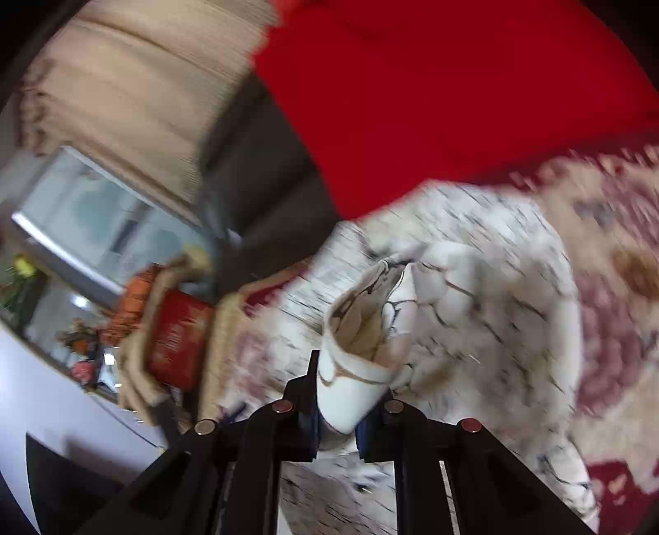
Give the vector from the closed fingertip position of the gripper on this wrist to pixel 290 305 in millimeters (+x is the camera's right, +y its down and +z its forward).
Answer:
(-69, -11, 263)

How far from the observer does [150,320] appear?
549 millimetres

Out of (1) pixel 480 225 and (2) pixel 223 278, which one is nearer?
(1) pixel 480 225

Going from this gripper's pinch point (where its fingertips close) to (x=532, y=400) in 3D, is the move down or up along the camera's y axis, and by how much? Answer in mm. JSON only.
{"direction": "down", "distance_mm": 36}

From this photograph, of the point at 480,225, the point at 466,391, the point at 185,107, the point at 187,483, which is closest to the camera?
the point at 187,483

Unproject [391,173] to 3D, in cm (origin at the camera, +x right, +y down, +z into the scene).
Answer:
(8.8, -17.6, 35.3)

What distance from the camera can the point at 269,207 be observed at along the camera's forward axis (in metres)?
0.600

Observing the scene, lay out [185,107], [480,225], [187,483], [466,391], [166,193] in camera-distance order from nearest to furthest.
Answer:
[187,483]
[466,391]
[480,225]
[185,107]
[166,193]

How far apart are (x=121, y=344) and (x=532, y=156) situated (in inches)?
38.60

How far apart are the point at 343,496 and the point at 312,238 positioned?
44.9 cm

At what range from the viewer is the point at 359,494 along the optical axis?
0.596 feet

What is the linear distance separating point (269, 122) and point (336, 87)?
0.190 meters

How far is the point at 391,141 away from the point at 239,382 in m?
0.566

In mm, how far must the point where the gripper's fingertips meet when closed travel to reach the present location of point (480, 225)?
179

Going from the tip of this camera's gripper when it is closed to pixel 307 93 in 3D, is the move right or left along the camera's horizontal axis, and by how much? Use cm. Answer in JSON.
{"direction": "left", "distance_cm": 4.9}

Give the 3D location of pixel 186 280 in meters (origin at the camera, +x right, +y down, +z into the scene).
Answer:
(-0.478, -0.025, 0.721)

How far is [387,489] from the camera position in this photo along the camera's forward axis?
0.169m

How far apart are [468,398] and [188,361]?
2.370 ft

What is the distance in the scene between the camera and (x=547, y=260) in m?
0.134

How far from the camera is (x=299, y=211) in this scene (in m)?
0.502

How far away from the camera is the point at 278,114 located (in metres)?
0.426

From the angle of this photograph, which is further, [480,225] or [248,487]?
[480,225]

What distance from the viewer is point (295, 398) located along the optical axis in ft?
0.277

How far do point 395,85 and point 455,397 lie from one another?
16.14 inches

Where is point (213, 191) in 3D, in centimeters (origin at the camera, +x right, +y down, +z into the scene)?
(-37.7, -30.4, 69.1)

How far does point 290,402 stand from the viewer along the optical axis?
7.9cm

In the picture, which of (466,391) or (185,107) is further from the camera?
(185,107)
